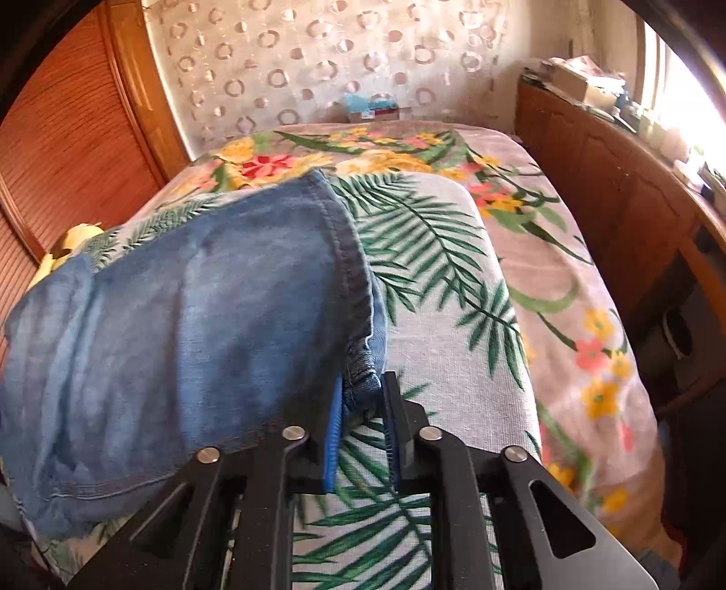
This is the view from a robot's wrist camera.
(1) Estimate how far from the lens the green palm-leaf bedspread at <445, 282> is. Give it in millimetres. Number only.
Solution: 167
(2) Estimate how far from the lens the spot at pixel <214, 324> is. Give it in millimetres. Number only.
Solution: 163
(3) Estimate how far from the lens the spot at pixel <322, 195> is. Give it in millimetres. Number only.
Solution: 229
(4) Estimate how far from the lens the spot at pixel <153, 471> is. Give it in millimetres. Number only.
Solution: 102
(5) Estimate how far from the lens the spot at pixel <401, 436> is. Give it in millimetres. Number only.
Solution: 77
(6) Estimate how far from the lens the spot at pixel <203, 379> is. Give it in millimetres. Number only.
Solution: 138
